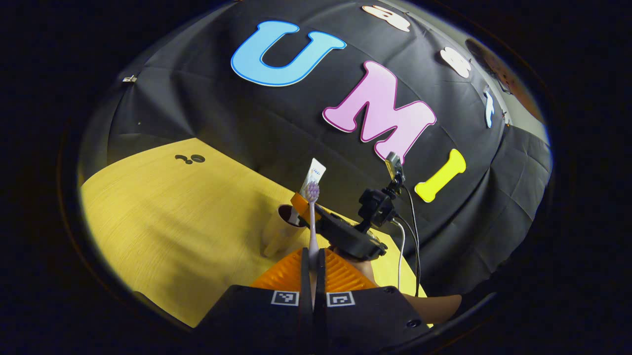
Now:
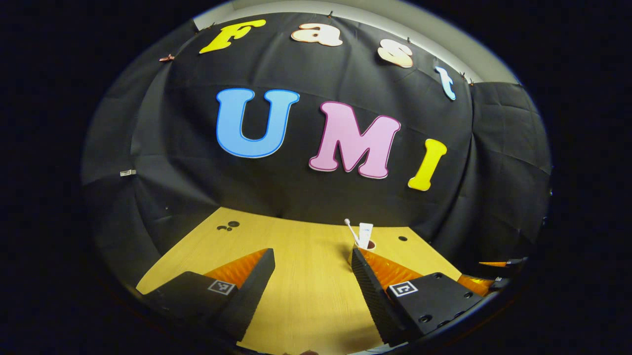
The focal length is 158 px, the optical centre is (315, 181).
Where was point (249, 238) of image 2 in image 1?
[206, 179]
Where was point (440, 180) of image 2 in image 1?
[442, 199]
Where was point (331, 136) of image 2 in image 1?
[362, 94]
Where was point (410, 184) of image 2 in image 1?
[416, 188]
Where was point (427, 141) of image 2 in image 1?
[453, 150]
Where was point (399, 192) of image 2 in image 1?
[403, 192]
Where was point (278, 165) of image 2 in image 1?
[284, 104]
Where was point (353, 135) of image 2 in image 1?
[386, 105]
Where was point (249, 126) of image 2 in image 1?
[274, 54]
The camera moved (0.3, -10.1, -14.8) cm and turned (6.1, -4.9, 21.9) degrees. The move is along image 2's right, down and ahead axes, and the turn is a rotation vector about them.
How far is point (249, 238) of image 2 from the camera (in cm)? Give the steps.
In image 1: (206, 179)
Lens distortion: too large to triangulate
Depth by eye ≈ 53.8 cm
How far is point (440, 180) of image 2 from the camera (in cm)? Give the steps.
In image 1: (442, 199)
Lens distortion: too large to triangulate
Depth by eye ≈ 69.3 cm
